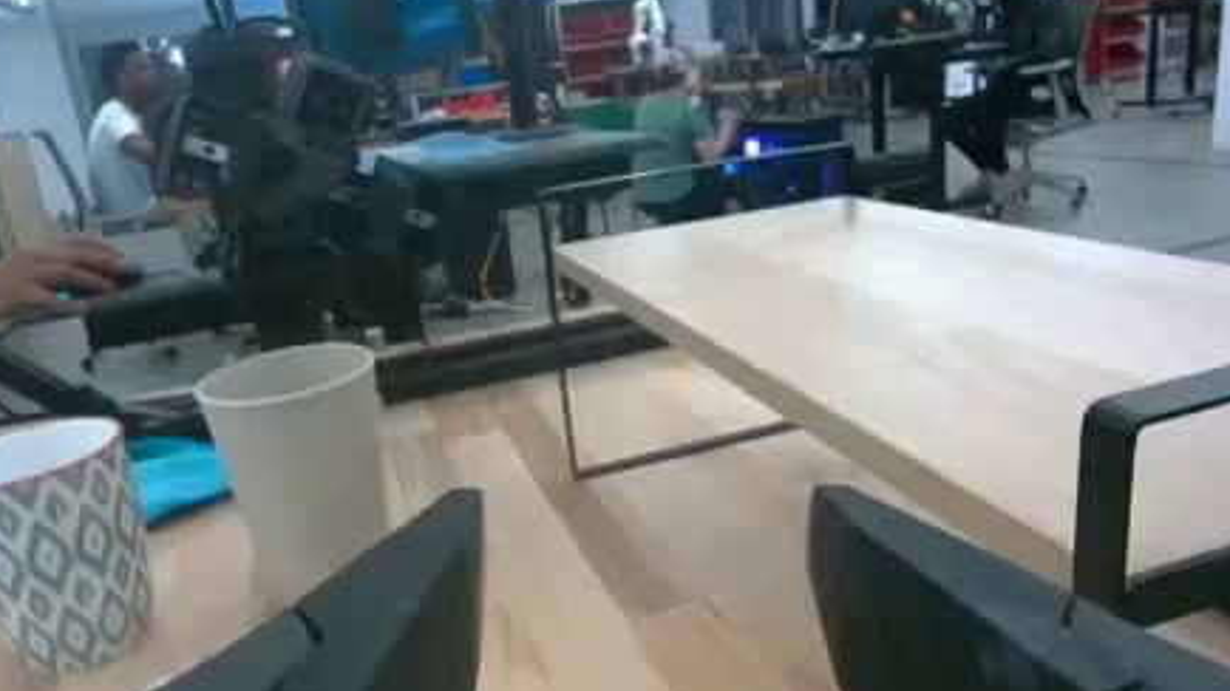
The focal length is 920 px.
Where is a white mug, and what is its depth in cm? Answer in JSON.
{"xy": [29, 499], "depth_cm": 40.9}
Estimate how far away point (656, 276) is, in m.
0.440
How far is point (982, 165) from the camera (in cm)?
377.3
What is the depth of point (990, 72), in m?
3.631
